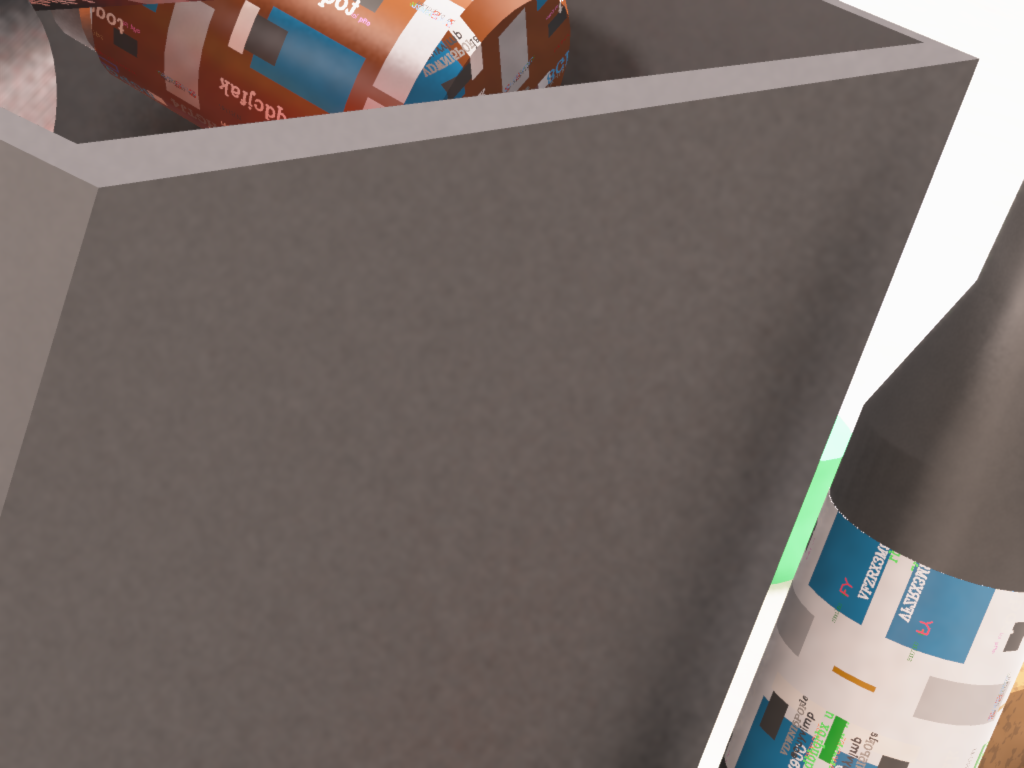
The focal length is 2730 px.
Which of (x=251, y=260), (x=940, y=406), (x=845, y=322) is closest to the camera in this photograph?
(x=251, y=260)

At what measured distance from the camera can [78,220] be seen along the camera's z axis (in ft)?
1.12

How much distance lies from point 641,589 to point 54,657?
0.27 metres

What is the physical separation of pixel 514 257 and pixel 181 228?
118mm

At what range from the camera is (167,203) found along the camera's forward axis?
356mm

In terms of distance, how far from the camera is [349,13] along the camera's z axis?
65.5 centimetres

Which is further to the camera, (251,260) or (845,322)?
(845,322)

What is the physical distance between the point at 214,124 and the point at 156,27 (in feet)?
0.10

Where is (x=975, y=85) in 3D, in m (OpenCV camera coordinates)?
(0.363, -0.234, 2.138)

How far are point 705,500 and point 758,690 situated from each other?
0.06m

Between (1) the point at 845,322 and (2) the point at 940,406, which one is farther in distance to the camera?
(1) the point at 845,322

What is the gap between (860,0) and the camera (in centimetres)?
237.0

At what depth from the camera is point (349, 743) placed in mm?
505

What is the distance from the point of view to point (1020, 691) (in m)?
0.80

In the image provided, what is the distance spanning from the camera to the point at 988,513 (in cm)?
64.0

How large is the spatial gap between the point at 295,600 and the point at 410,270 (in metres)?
0.06

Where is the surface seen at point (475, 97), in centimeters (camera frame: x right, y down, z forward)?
(-0.6, -4.8, 45.8)

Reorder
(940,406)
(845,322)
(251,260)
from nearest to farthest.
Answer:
(251,260)
(940,406)
(845,322)

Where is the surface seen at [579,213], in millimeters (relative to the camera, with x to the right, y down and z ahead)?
(12, -31, 491)

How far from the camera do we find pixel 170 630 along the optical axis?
41.4 cm

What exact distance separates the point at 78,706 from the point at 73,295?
0.08 meters

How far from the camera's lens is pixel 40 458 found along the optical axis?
356mm
